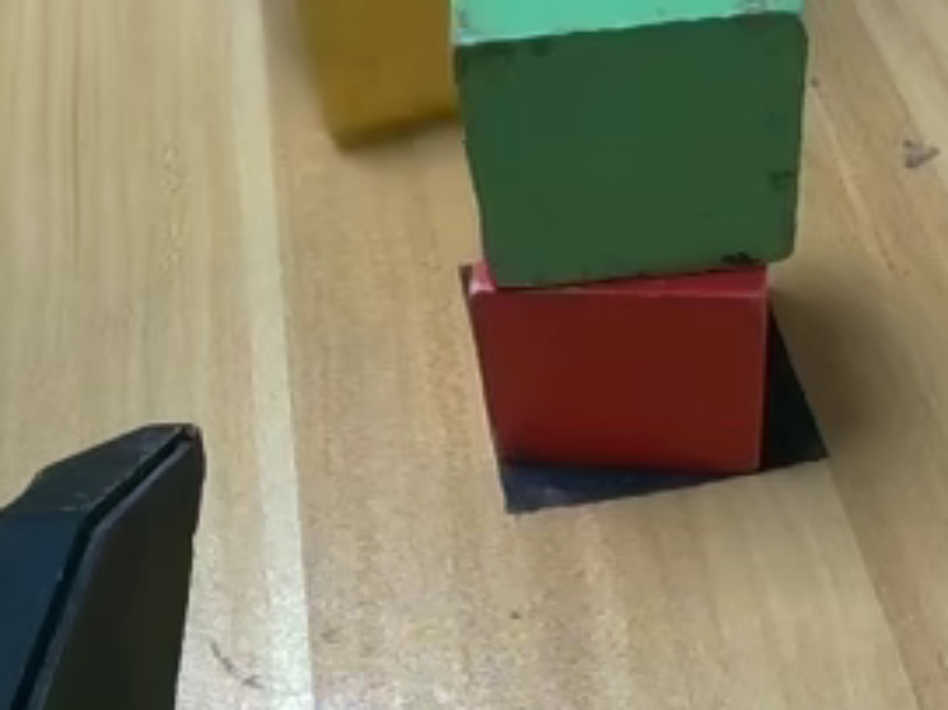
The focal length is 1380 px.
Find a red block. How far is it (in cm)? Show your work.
Position in the image: (620, 368)
Edge pixels: (479, 365), (763, 369)
Size in the image = sqrt((763 - 479)^2 + (369 - 365)^2) = 284 px
Physical size ≈ 4.0 cm
Distance = focal length * physical size / size in the image = 1380 * 4.0 / 284 = 19.4 cm
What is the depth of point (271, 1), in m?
0.30
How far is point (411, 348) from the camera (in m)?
0.23
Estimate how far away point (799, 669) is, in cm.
18.8
